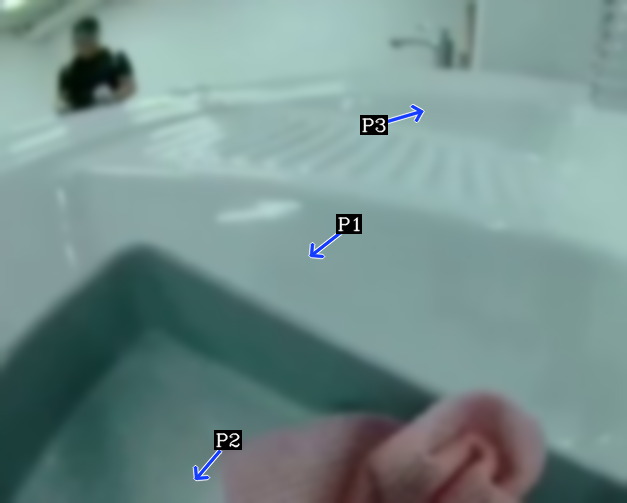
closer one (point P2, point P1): point P2
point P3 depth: 0.292 meters
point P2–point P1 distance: 0.085 meters
